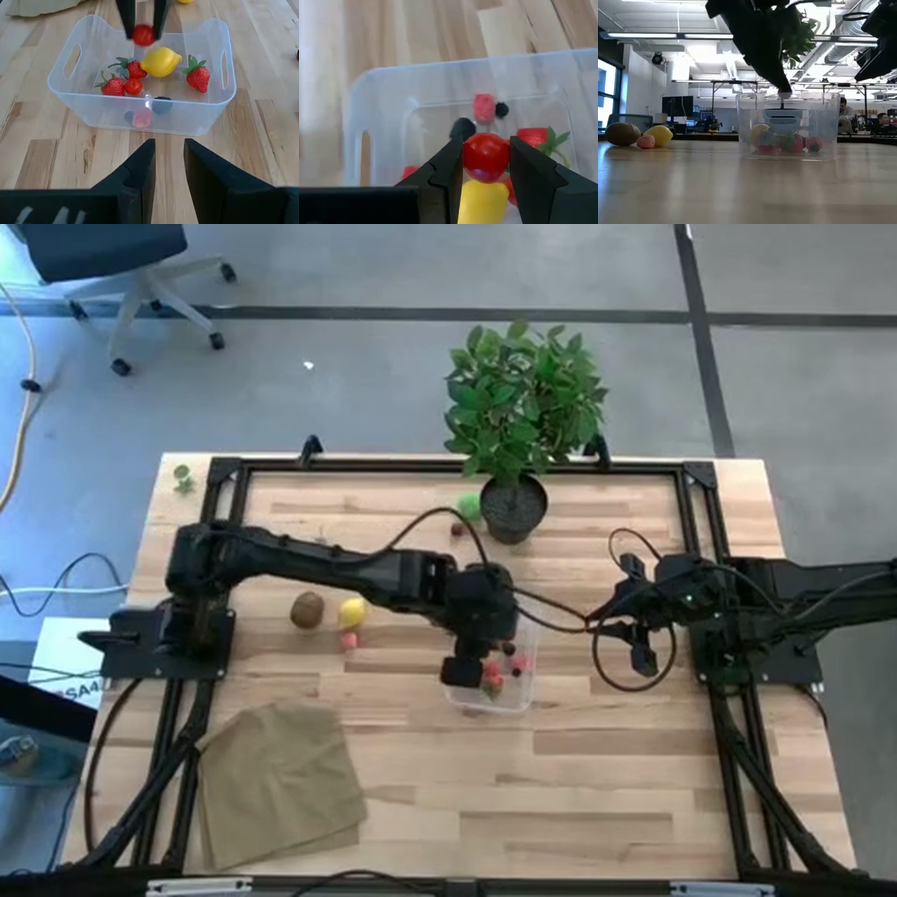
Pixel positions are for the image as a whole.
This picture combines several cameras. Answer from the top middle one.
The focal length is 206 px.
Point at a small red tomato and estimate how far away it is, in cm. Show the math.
Location: (485, 157)
Edge pixels: (486, 132), (486, 182)
Apparent size = 182 - 132 = 50 px
Actual size ≈ 2.4 cm
Depth = focal length * actual size / apparent size = 206 * 2.4 / 50 = 9.9 cm
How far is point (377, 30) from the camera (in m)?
0.237
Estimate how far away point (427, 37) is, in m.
0.231
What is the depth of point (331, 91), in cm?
22.4
